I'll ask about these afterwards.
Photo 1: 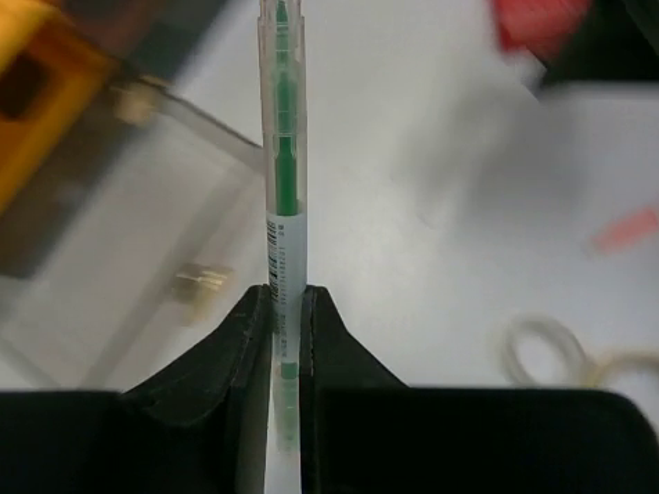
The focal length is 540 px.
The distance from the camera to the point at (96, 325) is 40.0 cm.
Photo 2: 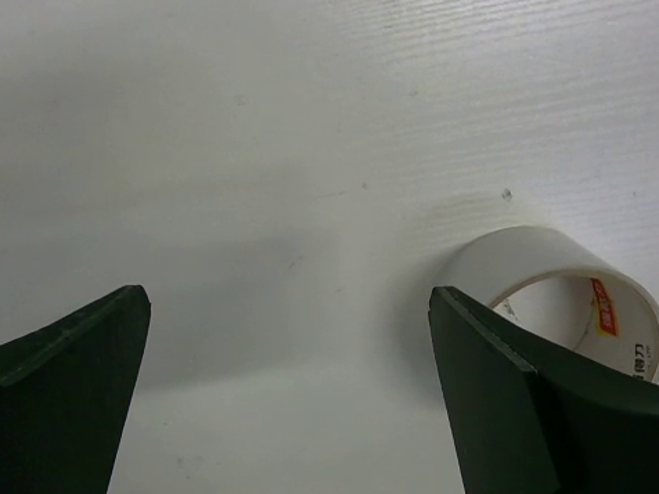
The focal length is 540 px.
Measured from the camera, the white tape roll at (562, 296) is 25.0 cm away.
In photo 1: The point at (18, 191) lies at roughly 42.4 cm from the camera.
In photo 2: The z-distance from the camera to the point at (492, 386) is 10.3 cm.
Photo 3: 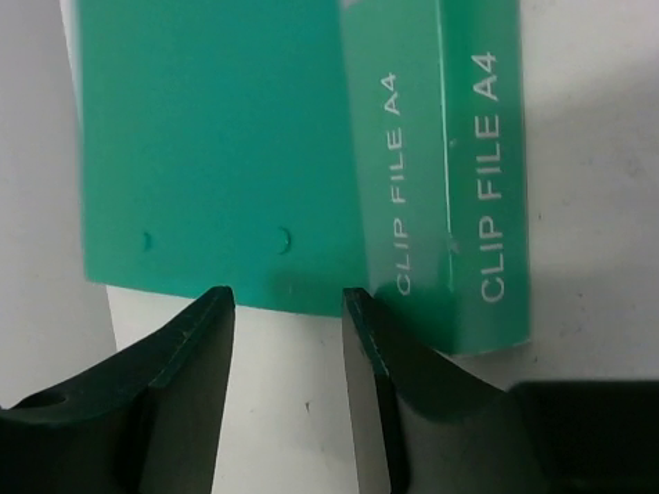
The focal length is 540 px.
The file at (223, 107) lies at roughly 17.5 cm from the camera.
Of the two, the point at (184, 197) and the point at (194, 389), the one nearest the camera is the point at (194, 389).
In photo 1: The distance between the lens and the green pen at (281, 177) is 12.2 cm.
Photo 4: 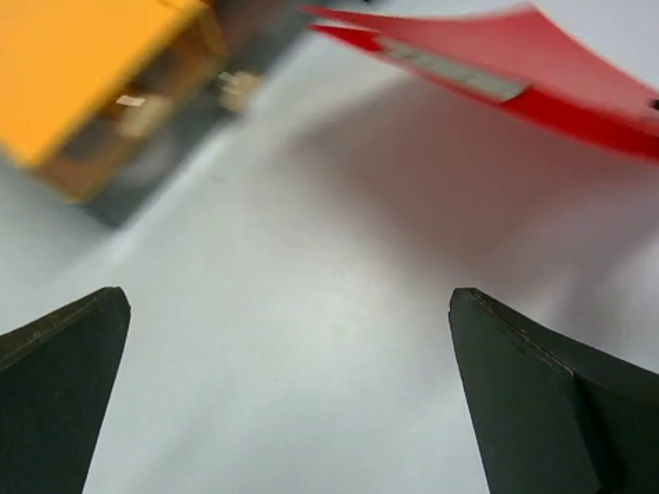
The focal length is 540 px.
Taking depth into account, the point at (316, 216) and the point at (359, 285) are 7.5 cm apart.
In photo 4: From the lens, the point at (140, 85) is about 38.1 cm away.
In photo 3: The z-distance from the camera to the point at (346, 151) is 13.8 cm.
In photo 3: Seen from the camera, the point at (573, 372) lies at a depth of 11.5 cm.
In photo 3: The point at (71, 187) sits 42.7 cm from the camera.
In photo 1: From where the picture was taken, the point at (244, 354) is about 9.6 cm away.
